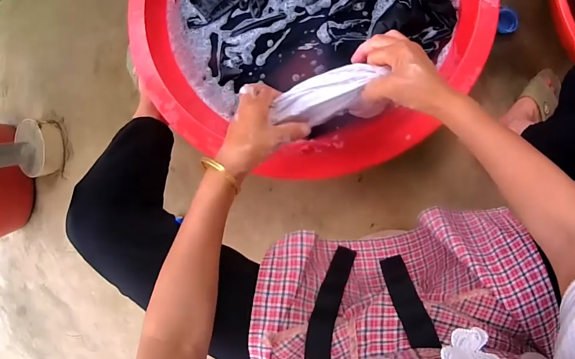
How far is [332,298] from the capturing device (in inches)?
18.51

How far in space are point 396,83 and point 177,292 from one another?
0.314m

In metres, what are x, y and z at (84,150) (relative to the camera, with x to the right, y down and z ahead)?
(-0.563, -0.062, 0.890)

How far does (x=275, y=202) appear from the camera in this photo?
31.99 inches

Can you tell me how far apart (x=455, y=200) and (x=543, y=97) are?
0.303 meters

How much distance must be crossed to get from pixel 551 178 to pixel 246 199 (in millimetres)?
647

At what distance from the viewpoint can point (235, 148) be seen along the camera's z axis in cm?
40.8

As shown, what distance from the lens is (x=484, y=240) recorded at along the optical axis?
422mm

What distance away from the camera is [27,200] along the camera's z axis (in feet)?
3.168

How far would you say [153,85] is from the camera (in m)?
0.633

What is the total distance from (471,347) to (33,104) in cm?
123.9

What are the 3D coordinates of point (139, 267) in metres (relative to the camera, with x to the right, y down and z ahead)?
(-0.190, 0.114, 0.428)

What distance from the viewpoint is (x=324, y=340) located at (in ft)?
1.303

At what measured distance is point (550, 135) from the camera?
49.5 centimetres

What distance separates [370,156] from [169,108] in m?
0.365

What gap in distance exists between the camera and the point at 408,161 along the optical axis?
2.377ft

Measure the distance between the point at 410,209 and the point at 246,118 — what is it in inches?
18.20

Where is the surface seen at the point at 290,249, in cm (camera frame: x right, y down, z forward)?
(0.2, 9.5, 49.0)
